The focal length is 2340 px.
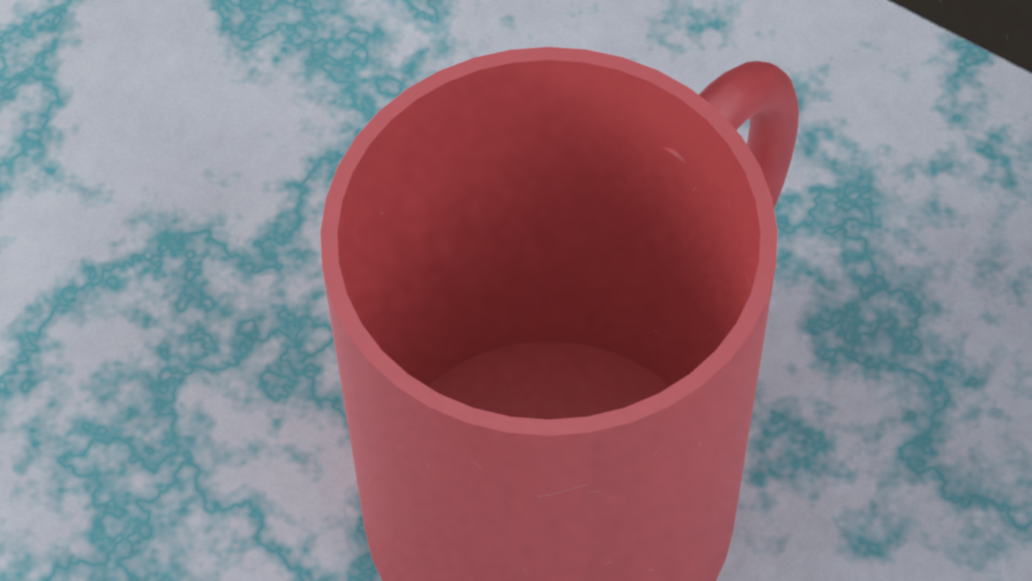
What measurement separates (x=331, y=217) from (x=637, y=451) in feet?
0.223

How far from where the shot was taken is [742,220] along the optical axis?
0.426m

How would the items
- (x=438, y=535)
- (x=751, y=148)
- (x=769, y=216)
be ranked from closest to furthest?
(x=769, y=216), (x=438, y=535), (x=751, y=148)

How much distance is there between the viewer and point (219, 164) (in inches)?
21.63

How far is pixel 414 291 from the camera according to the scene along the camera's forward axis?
47.7 centimetres

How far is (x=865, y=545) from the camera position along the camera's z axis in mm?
498

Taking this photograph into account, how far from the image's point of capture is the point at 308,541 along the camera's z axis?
50.0 cm

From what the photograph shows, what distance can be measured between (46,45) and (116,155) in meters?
0.038

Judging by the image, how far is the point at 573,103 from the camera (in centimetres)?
44.0

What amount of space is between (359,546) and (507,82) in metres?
0.119

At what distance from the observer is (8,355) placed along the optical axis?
1.719 feet

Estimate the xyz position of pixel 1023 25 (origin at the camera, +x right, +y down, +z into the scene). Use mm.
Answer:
(151, -79, 697)

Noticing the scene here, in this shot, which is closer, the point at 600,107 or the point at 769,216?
the point at 769,216

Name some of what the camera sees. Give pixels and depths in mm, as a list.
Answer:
- mug (554, 307): 506 mm

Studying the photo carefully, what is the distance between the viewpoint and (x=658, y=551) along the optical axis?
17.48 inches

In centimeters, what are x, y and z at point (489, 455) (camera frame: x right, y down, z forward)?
(-0.5, 2.8, 39.9)

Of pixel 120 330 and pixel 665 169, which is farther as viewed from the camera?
pixel 120 330

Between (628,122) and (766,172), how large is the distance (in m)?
0.054
